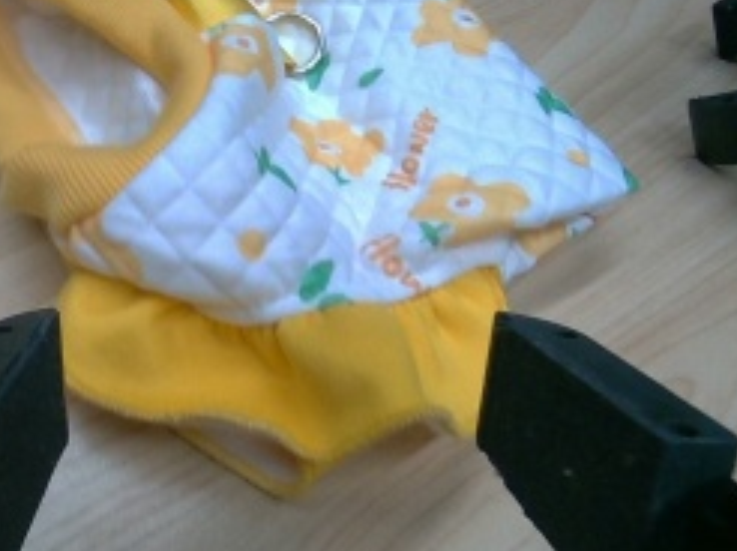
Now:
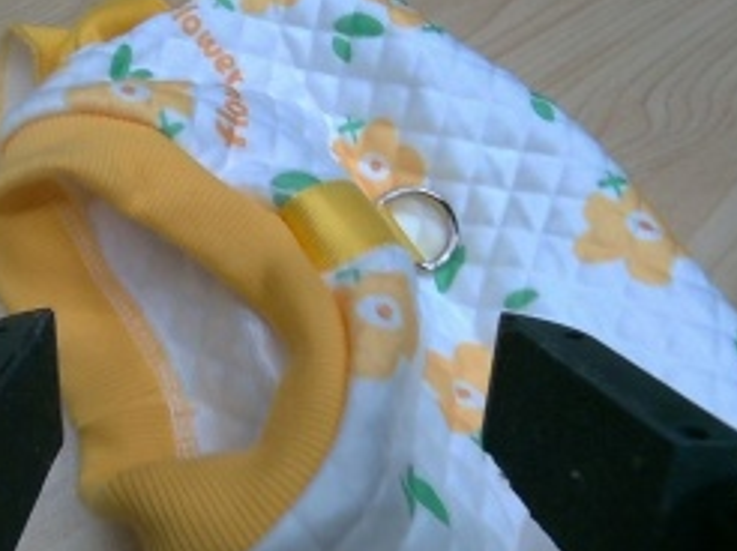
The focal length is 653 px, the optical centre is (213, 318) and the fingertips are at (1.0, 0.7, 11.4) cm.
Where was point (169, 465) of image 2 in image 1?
[62, 148]
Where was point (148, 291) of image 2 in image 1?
[64, 86]
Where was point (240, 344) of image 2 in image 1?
[135, 100]
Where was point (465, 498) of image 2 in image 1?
[320, 198]
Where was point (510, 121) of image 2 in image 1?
out of view
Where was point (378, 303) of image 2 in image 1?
[239, 38]
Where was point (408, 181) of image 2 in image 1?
[284, 7]
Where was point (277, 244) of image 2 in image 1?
[162, 13]
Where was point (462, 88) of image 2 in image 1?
out of view
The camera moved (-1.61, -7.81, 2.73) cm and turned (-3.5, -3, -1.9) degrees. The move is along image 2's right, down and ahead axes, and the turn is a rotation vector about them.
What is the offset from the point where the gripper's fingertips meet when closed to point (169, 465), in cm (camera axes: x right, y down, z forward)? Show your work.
Same point in image 1: (62, 148)
Lens distortion: small
With the camera's turn undone = (62, 148) rotated by (3.5, 3, 1.9) degrees = (102, 102)
Parallax in y = 102 - 465 = -363 px
Pixels from centre = 102 - 318 = -216 px
Depth = (focal length * move down - pixels from centre * move ahead) / parallax = (653 * (-7.81) - (-216) * 2.73) / (-363) = (-5099.93 - (-589.68)) / (-363) = -4510.25 / (-363) = 12.4 cm
Right of the camera = (x - centre x) * depth / focal length = (169 - 213) * 12.4 / 653 = -0.8 cm
Down from the camera = (y - centre y) * depth / focal length = (465 - 318) * 12.4 / 653 = 2.8 cm
From the fingertips = (right, down, depth) - fingertips = (-0.8, 2.8, 12.4) - (1.0, 0.7, 11.4) = (-1.8, 2.1, 1.0) cm
Is that point where the fingertips would close? no
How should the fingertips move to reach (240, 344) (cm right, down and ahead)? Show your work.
Same point in image 1: (135, 100)
Lens distortion: small
With the camera's turn undone = (135, 100) rotated by (3.5, 3, 1.9) degrees = (176, 54)
Parallax in y = 54 - 344 = -290 px
Pixels from centre = 54 - 318 = -264 px
Depth = (focal length * move down - pixels from centre * move ahead) / parallax = (653 * (-7.81) - (-264) * 2.73) / (-290) = (-5099.93 - (-720.72)) / (-290) = -4379.21 / (-290) = 15.1 cm
Right of the camera = (x - centre x) * depth / focal length = (240 - 213) * 15.1 / 653 = 0.6 cm
Down from the camera = (y - centre y) * depth / focal length = (344 - 318) * 15.1 / 653 = 0.6 cm
From the fingertips = (right, down, depth) - fingertips = (0.6, 0.6, 15.1) - (1.0, 0.7, 11.4) = (-0.4, -0.1, 3.7) cm
Is that point where the fingertips would close? no
